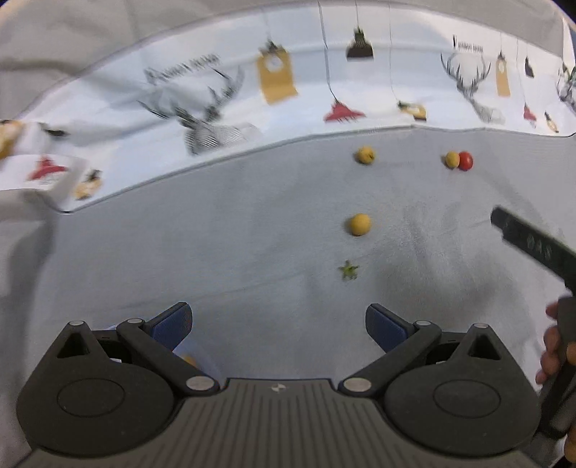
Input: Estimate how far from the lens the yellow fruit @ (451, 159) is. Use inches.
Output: 14.1in
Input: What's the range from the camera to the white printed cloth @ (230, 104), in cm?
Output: 43.2cm
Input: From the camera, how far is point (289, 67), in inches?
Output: 16.0in
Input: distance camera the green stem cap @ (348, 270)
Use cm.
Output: 29.5cm
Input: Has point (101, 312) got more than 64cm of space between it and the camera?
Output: no
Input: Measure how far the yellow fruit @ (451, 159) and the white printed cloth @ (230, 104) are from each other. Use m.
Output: 0.393m
